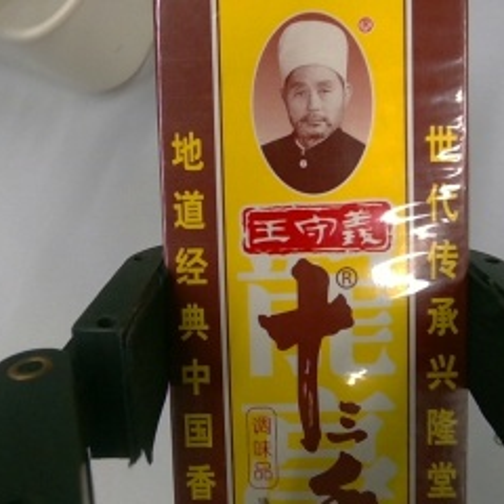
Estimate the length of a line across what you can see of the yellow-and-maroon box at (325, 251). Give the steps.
Actual size ≈ 5.2 cm
Edges: (166, 251), (467, 251)
Size in pixels = 467 − 166 = 301 px
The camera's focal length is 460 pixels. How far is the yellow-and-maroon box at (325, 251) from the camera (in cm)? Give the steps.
Distance = focal length × actual size / size in pixels = 460 × 5.2 / 301 = 7.9 cm
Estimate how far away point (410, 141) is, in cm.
7.7
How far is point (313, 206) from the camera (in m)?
0.078
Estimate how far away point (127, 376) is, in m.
0.064
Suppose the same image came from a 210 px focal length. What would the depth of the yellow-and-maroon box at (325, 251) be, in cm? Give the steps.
Distance = focal length × actual size / size in pixels = 210 × 5.2 / 301 = 3.6 cm
